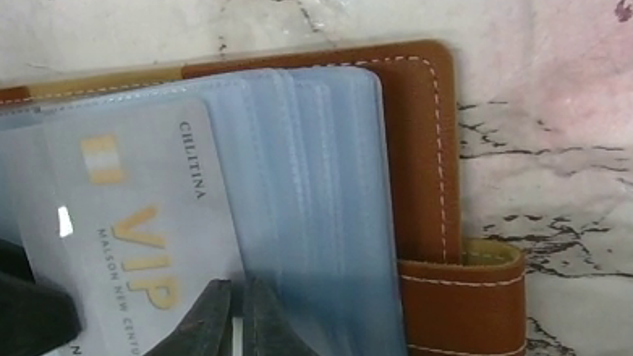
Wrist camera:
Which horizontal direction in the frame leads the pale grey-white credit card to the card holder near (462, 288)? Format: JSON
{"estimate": "right"}
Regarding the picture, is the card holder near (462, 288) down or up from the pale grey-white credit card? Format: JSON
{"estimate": "down"}
